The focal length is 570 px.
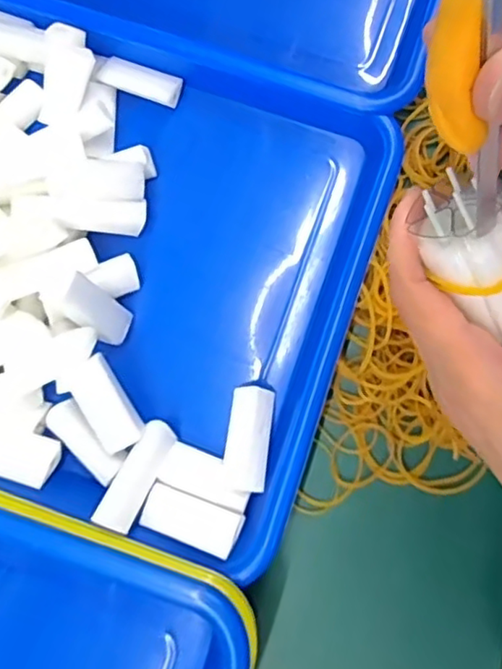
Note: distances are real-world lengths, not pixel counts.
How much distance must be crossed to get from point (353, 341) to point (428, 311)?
0.116 meters

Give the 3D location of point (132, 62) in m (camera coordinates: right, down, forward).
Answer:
(-0.072, -0.161, 0.329)

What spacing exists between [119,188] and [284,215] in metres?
0.090

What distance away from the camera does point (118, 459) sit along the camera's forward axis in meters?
0.326

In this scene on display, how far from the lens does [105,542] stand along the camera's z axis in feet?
1.018

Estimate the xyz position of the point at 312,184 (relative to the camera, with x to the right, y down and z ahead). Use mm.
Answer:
(35, -87, 322)

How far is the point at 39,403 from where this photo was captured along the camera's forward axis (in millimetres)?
341

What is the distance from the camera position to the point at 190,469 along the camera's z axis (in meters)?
0.329

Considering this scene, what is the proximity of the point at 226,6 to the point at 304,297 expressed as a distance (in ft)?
0.611

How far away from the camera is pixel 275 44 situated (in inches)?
12.58

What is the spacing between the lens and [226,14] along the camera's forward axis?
32.5cm

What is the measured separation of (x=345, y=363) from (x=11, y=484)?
0.165m

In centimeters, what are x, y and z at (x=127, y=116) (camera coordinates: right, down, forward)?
(-7.3, -12.9, 33.4)

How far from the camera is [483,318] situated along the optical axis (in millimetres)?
208

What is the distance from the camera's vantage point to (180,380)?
336 mm

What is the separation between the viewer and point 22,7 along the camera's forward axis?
323 mm

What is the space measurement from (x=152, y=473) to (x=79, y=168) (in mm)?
158

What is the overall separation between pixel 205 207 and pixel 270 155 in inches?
1.89
